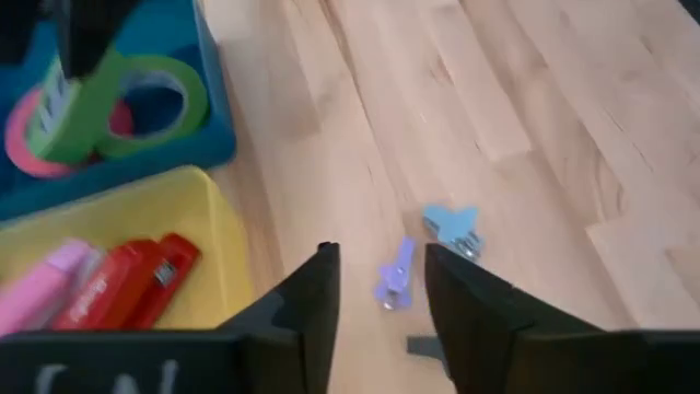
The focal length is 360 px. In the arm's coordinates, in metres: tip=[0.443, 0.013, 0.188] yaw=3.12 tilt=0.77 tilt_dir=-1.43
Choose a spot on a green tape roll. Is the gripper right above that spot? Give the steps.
Green tape roll: at (154, 71)
Going straight down, the gripper lands at: (404, 319)
Offset right in the picture ~ -0.231 m
Offset up in the picture ~ 0.231 m
Picture right, in the arm's axes = (cos(yaw), sin(yaw)) = (cos(3.12), sin(3.12)) = (-1.000, 0.022)
Picture up, in the arm's axes = (-sin(yaw), cos(yaw)) = (-0.022, -1.000)
Move = offset right * picture right + offset up * picture up = -0.231 * (-1.000, 0.022) + 0.231 * (-0.022, -1.000) = (0.226, -0.236) m
Goal = tip + move = (0.443, 0.013) + (0.226, -0.236) = (0.669, -0.223) m
Length of the move = sqrt(0.226**2 + (-0.236)**2) = 0.327 m
Lined up (within 0.02 m)? 0.327 >= 0.02, so no
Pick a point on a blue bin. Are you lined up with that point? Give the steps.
Blue bin: at (166, 31)
Going straight down, the gripper lands at: (404, 319)
Offset right in the picture ~ -0.234 m
Offset up in the picture ~ 0.293 m
Picture right, in the arm's axes = (cos(yaw), sin(yaw)) = (cos(3.12), sin(3.12)) = (-1.000, 0.022)
Picture up, in the arm's axes = (-sin(yaw), cos(yaw)) = (-0.022, -1.000)
Move = offset right * picture right + offset up * picture up = -0.234 * (-1.000, 0.022) + 0.293 * (-0.022, -1.000) = (0.228, -0.298) m
Goal = tip + move = (0.443, 0.013) + (0.228, -0.298) = (0.671, -0.285) m
Length of the move = sqrt(0.228**2 + (-0.298)**2) = 0.375 m
Lined up (within 0.02 m)? 0.375 >= 0.02, so no
